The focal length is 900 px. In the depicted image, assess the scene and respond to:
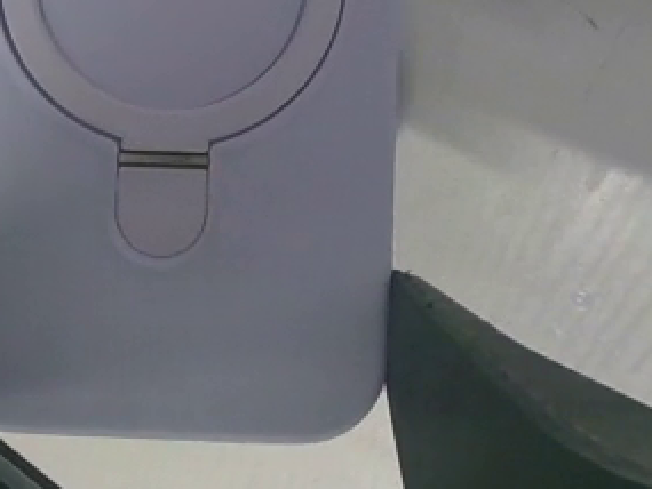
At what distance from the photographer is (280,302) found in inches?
5.56

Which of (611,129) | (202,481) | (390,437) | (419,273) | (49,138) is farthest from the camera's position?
(202,481)

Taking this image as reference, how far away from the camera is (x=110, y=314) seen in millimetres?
137

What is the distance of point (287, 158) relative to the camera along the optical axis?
0.463 ft

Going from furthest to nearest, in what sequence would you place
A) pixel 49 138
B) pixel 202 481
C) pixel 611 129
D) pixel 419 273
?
pixel 202 481 > pixel 419 273 > pixel 611 129 > pixel 49 138

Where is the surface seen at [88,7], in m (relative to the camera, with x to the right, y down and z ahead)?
(-0.038, -0.038, 0.136)

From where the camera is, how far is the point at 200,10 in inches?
5.48

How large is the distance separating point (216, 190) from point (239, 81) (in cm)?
1.8

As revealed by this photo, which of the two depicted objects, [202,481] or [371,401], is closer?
[371,401]

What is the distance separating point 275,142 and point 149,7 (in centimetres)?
2.9

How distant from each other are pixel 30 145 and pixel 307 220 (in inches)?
1.78

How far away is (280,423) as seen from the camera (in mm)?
143

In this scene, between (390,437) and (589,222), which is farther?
(390,437)

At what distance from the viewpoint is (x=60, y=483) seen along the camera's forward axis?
317 millimetres

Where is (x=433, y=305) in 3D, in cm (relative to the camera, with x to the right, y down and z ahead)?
(1.4, 0.8, 13.0)

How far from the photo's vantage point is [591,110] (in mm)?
179

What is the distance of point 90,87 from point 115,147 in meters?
0.010

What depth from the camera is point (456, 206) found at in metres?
0.200

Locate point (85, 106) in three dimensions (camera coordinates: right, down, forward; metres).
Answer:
(-0.038, -0.022, 0.135)

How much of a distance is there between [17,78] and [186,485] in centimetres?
18.0

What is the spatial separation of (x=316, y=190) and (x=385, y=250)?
0.047ft

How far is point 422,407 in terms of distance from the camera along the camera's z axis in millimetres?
129
